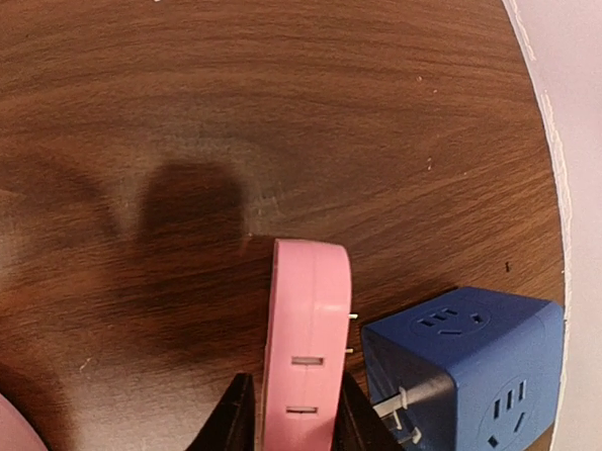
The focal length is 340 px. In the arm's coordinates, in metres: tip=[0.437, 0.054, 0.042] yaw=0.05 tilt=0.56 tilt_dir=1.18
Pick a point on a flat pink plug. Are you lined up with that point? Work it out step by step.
Flat pink plug: pixel (305, 341)
Where the gripper would land: (292, 389)
Offset right in the image ≈ -0.003 m
Offset up in the image ≈ 0.023 m
Image right, in the arm's axes = (cos(yaw), sin(yaw)) = (cos(0.05), sin(0.05)) = (0.999, 0.050)
Image up, in the arm's axes = (-sin(yaw), cos(yaw)) = (-0.050, 0.999)
Move = offset right × image right + offset up × image up = -0.003 × (0.999, 0.050) + 0.023 × (-0.050, 0.999) = (-0.004, 0.023) m
Goal = tip + move = (0.437, 0.054) + (-0.004, 0.023) = (0.433, 0.077) m
Length of the move = √((-0.004)² + 0.023²) = 0.023 m
Lined up (within 0.02 m)? 0.023 ≥ 0.02, so no
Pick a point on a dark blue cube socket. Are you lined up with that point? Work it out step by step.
Dark blue cube socket: pixel (464, 371)
Where the gripper would land: (292, 389)
Offset right in the image ≈ 0.043 m
Offset up in the image ≈ 0.006 m
Image right, in the arm's axes = (cos(yaw), sin(yaw)) = (cos(0.05), sin(0.05)) = (0.999, 0.050)
Image up, in the arm's axes = (-sin(yaw), cos(yaw)) = (-0.050, 0.999)
Move = offset right × image right + offset up × image up = 0.043 × (0.999, 0.050) + 0.006 × (-0.050, 0.999) = (0.043, 0.008) m
Goal = tip + move = (0.437, 0.054) + (0.043, 0.008) = (0.480, 0.062) m
Length of the move = √(0.043² + 0.008²) = 0.044 m
Lined up (within 0.02 m)? 0.044 ≥ 0.02, so no
